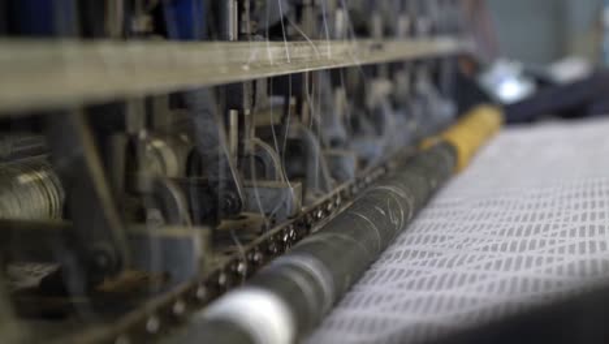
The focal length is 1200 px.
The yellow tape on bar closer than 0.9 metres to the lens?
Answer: Nope.
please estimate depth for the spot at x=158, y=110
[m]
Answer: Approximately 1.21 metres.
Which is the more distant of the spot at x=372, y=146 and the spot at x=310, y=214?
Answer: The spot at x=372, y=146.
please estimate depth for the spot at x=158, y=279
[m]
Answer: Approximately 1.13 metres.
